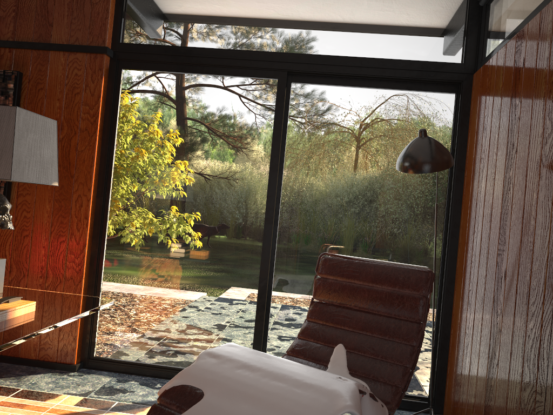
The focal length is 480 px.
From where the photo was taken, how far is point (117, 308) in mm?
2961

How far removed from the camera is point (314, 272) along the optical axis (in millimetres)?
2892

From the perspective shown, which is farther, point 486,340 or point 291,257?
point 291,257

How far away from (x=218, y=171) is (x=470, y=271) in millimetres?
1531

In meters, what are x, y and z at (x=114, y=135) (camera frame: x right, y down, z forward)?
(-1.01, -0.45, 2.98)

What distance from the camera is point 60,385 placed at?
2.66 m

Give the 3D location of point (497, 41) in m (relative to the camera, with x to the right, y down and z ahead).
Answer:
(1.16, -0.87, 2.51)

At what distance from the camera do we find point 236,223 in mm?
2898

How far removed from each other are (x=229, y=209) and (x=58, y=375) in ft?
4.57

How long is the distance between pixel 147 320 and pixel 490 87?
235 centimetres

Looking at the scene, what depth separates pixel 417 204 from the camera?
2842 mm

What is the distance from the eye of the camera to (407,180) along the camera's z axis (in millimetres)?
2851

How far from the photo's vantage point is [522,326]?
181 cm

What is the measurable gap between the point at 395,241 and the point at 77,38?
2294 millimetres

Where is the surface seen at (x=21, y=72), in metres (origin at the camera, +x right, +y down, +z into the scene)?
(-1.58, -0.84, 2.97)

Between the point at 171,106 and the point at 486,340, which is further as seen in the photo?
the point at 171,106

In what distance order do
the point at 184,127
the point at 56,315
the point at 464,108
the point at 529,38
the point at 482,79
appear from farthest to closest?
the point at 184,127 → the point at 464,108 → the point at 482,79 → the point at 529,38 → the point at 56,315

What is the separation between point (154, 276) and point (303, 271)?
3.01 feet

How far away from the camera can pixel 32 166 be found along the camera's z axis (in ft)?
6.14

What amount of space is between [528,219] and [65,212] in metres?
2.50

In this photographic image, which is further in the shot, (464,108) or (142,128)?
(142,128)

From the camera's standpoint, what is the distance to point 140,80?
2.98m

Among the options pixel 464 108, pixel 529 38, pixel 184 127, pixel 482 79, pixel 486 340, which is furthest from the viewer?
pixel 184 127
